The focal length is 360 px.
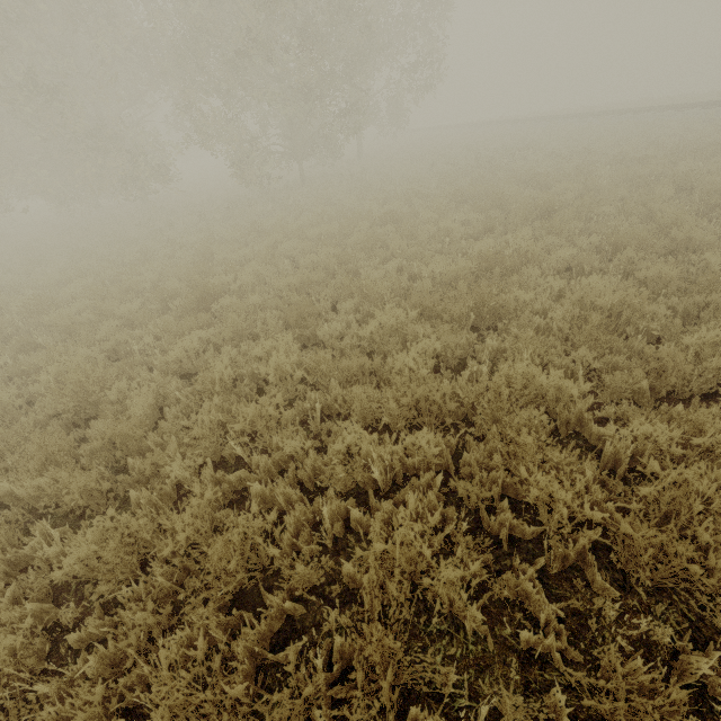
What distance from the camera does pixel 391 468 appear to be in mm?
3676

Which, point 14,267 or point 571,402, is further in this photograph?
point 14,267

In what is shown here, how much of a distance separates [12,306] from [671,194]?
16.2 metres

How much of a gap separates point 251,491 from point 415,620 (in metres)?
1.86

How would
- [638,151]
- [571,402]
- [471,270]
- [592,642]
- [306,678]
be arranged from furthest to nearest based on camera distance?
1. [638,151]
2. [471,270]
3. [571,402]
4. [592,642]
5. [306,678]

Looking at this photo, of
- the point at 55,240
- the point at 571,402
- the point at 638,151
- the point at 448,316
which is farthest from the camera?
the point at 55,240

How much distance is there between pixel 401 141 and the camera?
3434cm

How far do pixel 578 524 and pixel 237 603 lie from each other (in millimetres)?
2992

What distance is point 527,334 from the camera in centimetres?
464

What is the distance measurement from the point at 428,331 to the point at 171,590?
4.19 m

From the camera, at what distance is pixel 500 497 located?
3449 mm

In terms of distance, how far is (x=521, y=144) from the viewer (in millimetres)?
21000

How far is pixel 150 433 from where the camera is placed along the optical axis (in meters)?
4.42

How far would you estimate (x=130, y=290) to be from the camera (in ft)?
29.9

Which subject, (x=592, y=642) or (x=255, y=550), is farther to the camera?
(x=255, y=550)

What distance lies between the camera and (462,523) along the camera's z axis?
3014mm

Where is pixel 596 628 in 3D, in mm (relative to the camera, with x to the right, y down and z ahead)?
(1657, 1879, 2531)

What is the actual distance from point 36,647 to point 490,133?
3465 cm

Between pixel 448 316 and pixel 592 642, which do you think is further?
pixel 448 316

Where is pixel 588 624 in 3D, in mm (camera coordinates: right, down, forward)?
(1615, 1871, 2553)

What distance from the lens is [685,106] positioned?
2030 centimetres

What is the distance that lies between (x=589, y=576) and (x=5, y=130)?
1077 inches

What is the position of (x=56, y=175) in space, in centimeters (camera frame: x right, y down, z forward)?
(-1684, -1028, 2000)
